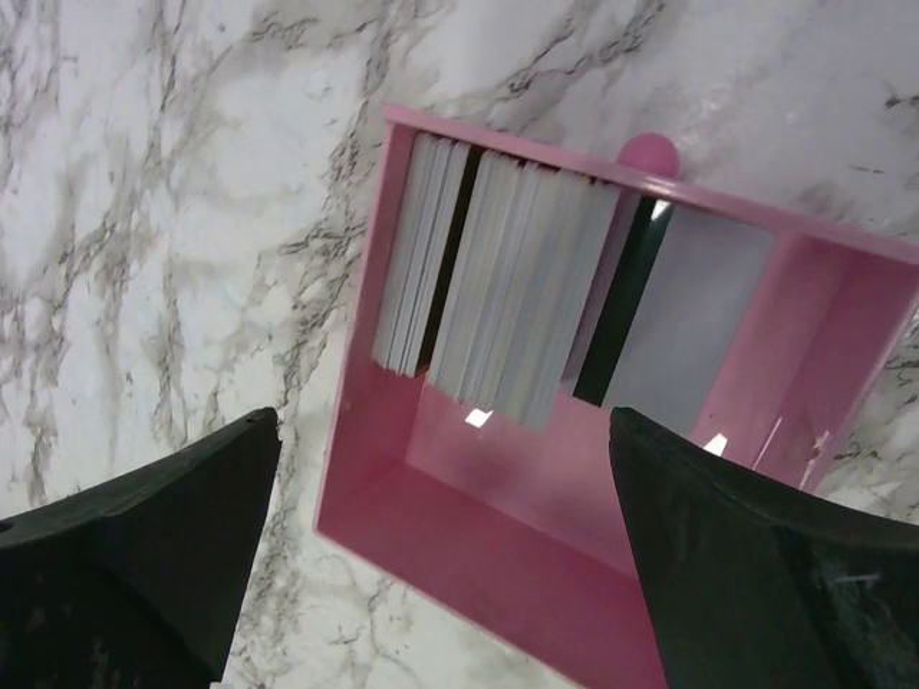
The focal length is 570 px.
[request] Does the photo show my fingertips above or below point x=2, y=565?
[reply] In the photo, the fingertips are above point x=2, y=565.
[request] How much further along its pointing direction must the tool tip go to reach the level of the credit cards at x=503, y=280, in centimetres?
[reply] 5 centimetres more.
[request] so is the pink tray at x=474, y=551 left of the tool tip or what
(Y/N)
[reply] N
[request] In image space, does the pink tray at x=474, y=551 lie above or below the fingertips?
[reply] The pink tray at x=474, y=551 appears below the fingertips in the frame.
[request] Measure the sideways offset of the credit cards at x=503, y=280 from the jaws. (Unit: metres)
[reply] 0.02 metres right, more or less.
